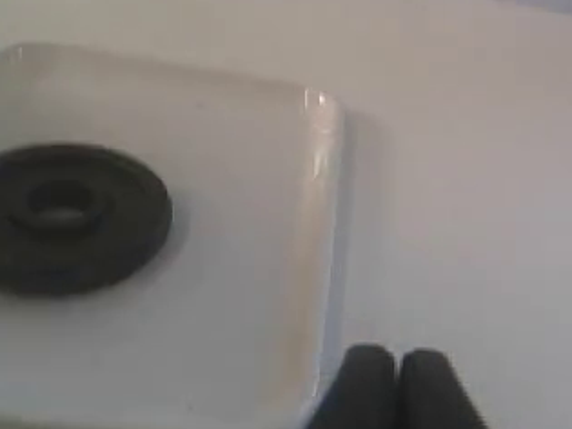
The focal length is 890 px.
<question>Is the spot at pixel column 216, row 4 nearer the camera than the spot at pixel column 191, row 71 is? Write 1 for yes and 0 for no.</question>
<answer>0</answer>
<question>Is the spot at pixel column 318, row 146 nearer the camera than the spot at pixel column 231, row 419 is? Write 1 for yes and 0 for no.</question>
<answer>0</answer>
<question>Is the spot at pixel column 311, row 39 nearer the camera than the spot at pixel column 543, row 255 is? Write 1 for yes and 0 for no.</question>
<answer>0</answer>
<question>How far off is the spot at pixel column 231, row 419 from the spot at pixel column 318, row 146, in millimeters?</question>
<answer>~200 millimeters</answer>
